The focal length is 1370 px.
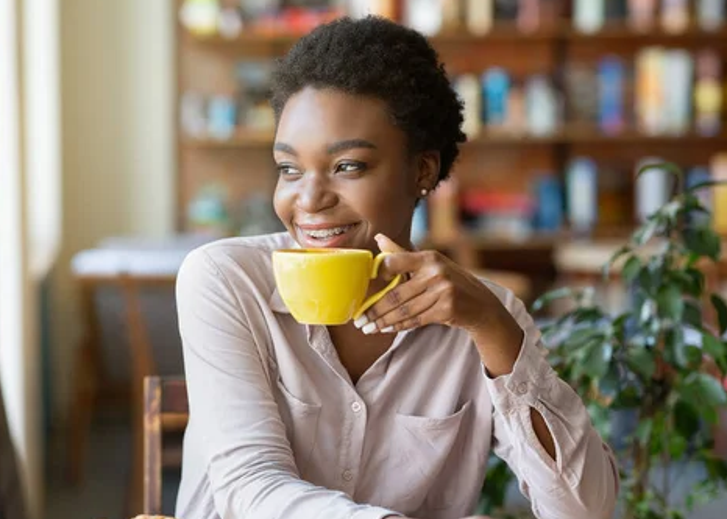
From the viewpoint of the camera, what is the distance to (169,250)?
550 cm

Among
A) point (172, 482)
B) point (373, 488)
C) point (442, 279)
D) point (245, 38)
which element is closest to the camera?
point (442, 279)

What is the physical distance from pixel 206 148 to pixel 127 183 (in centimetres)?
40

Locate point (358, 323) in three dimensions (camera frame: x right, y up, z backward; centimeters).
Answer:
(-1, -7, -140)

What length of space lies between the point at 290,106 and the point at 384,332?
317 mm

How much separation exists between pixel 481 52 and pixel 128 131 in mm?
1657

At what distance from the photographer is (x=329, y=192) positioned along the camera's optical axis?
5.09 feet

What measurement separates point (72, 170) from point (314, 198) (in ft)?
15.9

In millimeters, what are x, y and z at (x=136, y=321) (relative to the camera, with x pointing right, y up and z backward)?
(-714, -196, -4284)

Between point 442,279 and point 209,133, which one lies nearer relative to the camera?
point 442,279

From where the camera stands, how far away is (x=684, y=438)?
2.32m

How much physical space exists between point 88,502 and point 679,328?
2767 millimetres

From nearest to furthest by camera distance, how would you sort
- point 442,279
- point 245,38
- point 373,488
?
1. point 442,279
2. point 373,488
3. point 245,38

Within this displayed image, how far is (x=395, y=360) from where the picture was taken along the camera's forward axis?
1.68 meters

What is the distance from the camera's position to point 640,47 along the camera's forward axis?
6325mm

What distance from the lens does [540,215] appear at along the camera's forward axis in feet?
20.5

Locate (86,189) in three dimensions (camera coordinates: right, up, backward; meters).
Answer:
(-1.26, 0.32, -6.21)

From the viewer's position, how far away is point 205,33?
19.8ft

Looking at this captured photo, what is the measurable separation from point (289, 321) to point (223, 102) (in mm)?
4560

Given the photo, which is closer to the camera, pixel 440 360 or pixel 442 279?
pixel 442 279

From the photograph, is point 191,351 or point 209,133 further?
point 209,133

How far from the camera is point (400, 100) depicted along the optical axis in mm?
1642

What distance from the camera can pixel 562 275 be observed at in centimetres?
615
